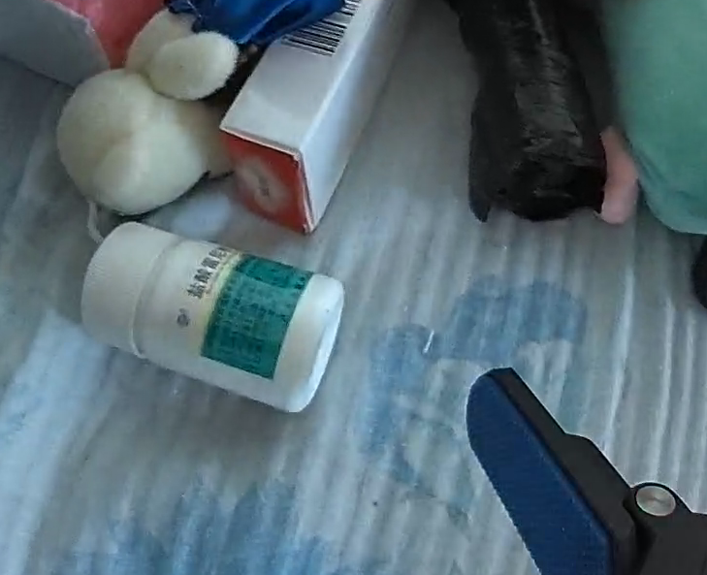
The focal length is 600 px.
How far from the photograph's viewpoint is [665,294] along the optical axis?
168 mm

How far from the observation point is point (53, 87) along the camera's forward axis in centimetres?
19.3

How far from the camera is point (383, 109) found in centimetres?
19.1

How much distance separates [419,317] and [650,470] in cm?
8.3

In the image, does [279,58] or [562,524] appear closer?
[562,524]

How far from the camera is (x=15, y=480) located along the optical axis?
0.143m

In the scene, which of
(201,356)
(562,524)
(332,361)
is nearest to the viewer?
(562,524)

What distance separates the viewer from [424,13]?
20.7cm

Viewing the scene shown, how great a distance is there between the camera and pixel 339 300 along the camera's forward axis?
0.142 metres

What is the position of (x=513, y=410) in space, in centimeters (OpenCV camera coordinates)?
(2.9, 2.2, 10.4)

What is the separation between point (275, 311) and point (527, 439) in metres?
0.063

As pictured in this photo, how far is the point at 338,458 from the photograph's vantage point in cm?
15.1

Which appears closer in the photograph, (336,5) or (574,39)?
(336,5)

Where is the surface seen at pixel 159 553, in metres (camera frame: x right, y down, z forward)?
(-0.046, 0.071, 0.139)

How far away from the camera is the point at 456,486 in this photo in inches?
5.88

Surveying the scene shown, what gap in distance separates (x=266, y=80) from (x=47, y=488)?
12.6 cm

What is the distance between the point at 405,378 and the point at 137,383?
0.073 metres
